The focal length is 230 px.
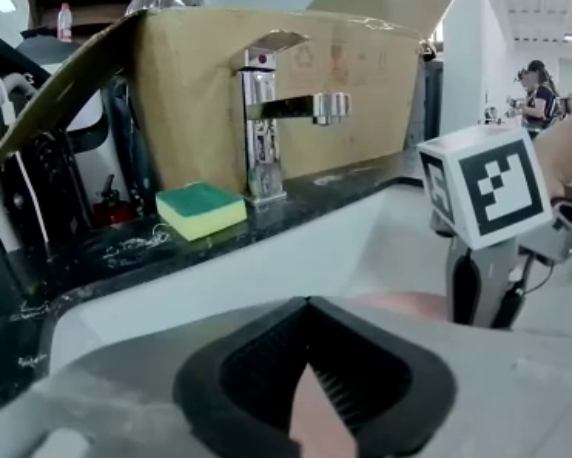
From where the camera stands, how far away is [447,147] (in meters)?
0.127

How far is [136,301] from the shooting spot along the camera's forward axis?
174 mm

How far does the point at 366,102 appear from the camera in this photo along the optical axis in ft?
1.190

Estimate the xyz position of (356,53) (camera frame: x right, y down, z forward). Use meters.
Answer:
(0.113, -0.276, 0.292)

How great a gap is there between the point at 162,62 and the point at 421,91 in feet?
4.268

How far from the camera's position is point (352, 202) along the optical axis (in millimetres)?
290

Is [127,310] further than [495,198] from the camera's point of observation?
Yes

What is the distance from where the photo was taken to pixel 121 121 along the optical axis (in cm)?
132.6

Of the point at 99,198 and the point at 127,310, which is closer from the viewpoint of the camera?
the point at 127,310

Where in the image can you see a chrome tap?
(259, 136)

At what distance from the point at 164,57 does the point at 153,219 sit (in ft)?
0.580

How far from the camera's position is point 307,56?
257 mm

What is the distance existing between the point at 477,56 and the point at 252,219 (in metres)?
1.497

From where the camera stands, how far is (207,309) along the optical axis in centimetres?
21.2

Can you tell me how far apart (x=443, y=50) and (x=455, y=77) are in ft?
0.748

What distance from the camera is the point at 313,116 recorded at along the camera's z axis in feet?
0.491

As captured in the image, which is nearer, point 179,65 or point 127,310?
point 127,310

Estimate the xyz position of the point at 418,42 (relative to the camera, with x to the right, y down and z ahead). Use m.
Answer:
(0.289, -0.390, 0.353)
